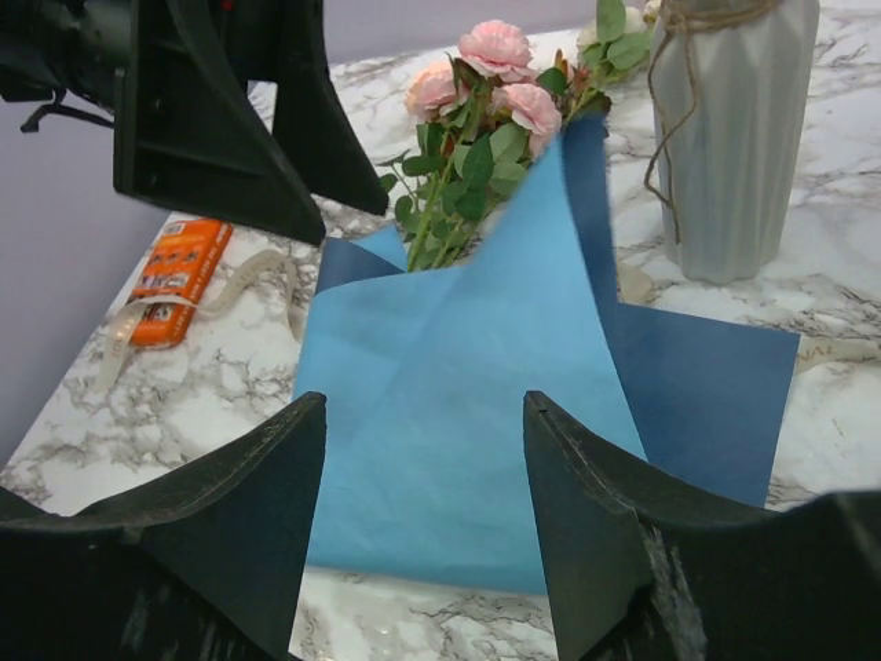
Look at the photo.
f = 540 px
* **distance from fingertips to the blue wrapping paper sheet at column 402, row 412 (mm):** 239
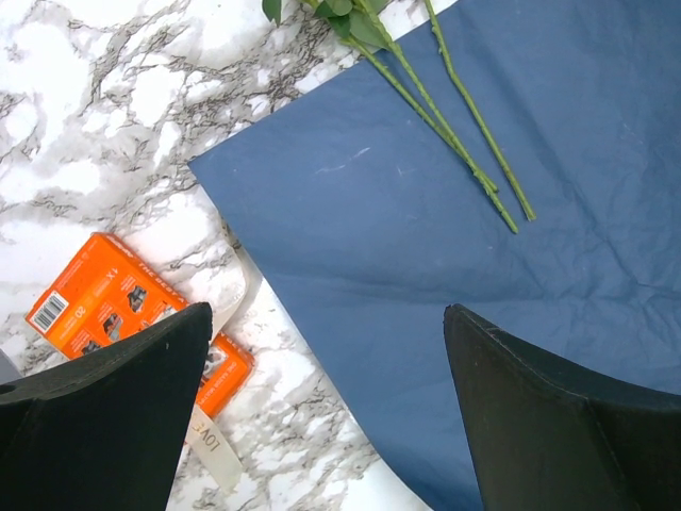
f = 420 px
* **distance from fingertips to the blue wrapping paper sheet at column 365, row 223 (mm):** 225
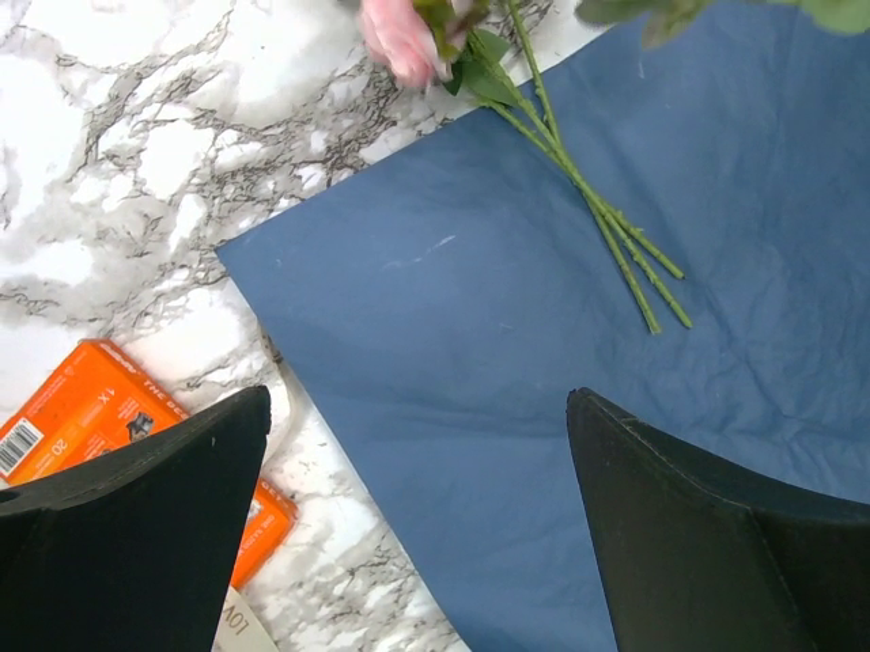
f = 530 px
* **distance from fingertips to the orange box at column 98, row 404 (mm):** 279
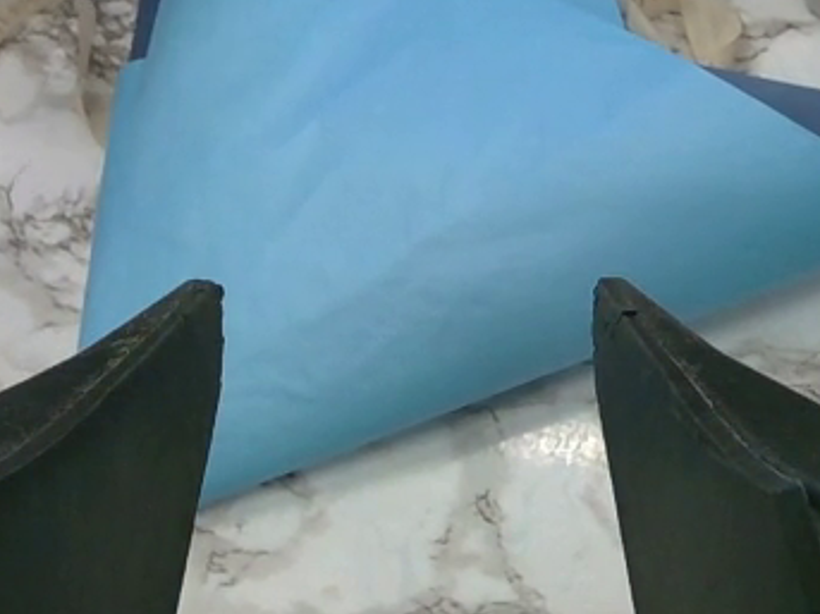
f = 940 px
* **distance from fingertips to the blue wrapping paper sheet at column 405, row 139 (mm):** 213
